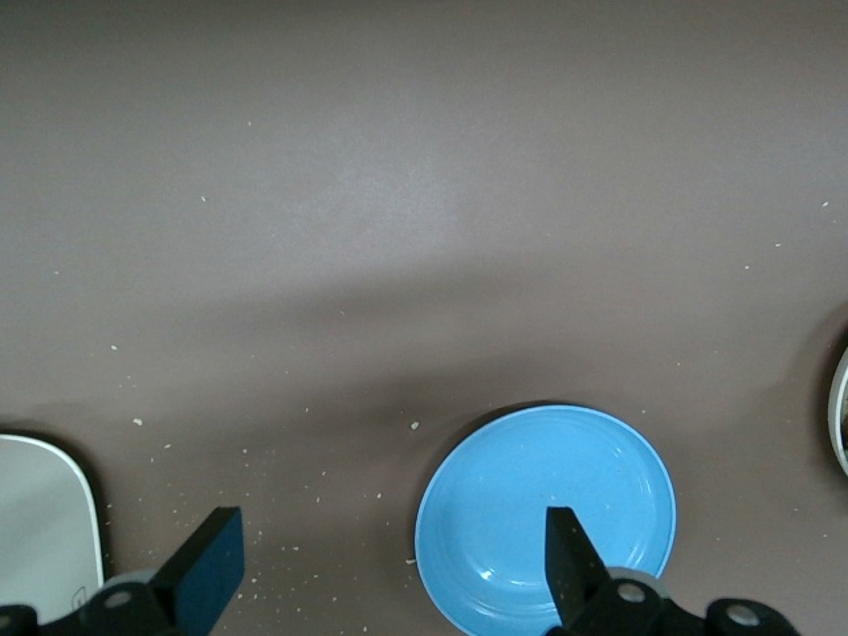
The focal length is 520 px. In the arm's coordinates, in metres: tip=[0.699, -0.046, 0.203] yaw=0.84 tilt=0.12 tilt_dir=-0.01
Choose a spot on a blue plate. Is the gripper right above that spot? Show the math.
Blue plate: at (537, 457)
Where the gripper would land: (390, 357)
Gap right in the picture ≈ 0.108 m
Gap up in the picture ≈ -0.082 m
Picture right, in the arm's axes = (cos(yaw), sin(yaw)) = (cos(0.84), sin(0.84)) = (0.667, 0.745)
Picture up, in the arm's axes = (-sin(yaw), cos(yaw)) = (-0.745, 0.667)
Move = gap right × picture right + gap up × picture up = 0.108 × (0.667, 0.745) + (-0.082) × (-0.745, 0.667) = (0.133, 0.026) m
Target = tip + move = (0.699, -0.046) + (0.133, 0.026) = (0.832, -0.020) m
Distance to move = √(0.133² + 0.026²) = 0.136 m
Lined up (within 0.02 m)? 0.136 ≥ 0.02, so no
